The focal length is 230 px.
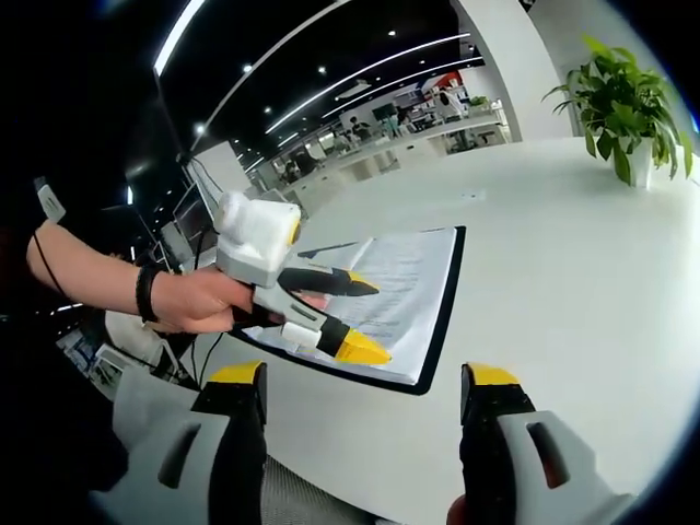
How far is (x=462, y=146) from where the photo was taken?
12.019 ft

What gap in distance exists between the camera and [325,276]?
0.877 feet

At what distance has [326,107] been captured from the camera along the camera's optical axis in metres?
4.529

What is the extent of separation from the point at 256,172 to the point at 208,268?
16.913 ft

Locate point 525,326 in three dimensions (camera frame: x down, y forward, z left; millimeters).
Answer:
(63, 194, -178)

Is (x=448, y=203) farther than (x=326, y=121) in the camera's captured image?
No

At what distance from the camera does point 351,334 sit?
7.77 inches

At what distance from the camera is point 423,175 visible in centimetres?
80.3

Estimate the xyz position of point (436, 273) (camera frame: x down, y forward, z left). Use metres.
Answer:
(0.009, 0.324, -0.114)

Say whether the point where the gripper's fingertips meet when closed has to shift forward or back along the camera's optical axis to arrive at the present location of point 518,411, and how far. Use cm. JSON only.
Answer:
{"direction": "back", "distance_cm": 7.7}

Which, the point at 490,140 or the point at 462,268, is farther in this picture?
the point at 490,140

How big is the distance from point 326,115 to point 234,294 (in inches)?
228.53

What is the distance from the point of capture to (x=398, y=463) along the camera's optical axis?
0.478 ft

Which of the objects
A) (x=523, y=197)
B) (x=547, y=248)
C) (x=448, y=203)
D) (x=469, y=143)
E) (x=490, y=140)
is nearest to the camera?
(x=547, y=248)

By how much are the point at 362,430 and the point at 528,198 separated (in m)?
0.506

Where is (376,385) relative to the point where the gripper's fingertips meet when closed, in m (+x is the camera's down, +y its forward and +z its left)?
(0.066, 0.101, -0.015)

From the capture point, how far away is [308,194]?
9.618 ft

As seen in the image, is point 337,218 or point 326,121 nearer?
point 337,218

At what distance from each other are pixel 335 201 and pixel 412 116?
4.449 metres

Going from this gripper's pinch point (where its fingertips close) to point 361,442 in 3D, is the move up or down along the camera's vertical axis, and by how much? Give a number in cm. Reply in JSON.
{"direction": "down", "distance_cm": 10.8}

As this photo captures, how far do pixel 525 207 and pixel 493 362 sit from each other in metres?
0.335

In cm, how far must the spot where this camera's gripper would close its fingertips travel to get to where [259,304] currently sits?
11.0

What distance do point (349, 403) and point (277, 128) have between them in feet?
18.588

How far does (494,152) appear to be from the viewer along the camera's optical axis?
72.6 cm

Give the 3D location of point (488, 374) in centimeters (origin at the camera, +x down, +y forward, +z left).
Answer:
(4.3, 7.4, -5.1)

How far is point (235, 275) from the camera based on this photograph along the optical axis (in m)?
0.182

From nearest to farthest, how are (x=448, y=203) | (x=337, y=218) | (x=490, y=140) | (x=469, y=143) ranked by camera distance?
(x=448, y=203), (x=337, y=218), (x=490, y=140), (x=469, y=143)
